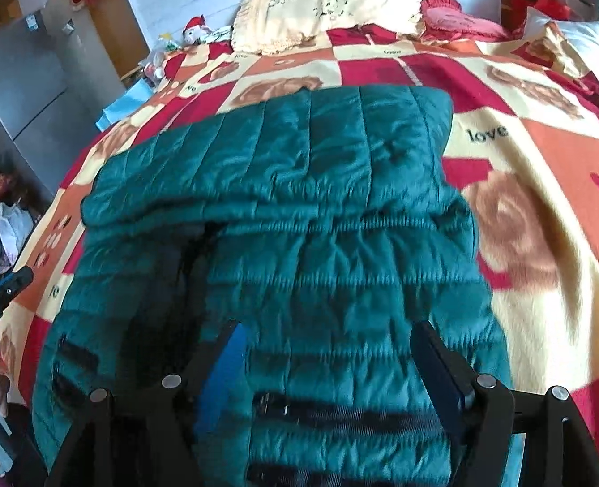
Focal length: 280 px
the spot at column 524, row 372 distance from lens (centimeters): 11.9
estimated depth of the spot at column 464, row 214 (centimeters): 17.8
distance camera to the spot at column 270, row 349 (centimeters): 15.7
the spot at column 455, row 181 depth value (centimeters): 23.9
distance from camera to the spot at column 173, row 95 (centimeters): 72.6
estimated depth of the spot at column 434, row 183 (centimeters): 18.3
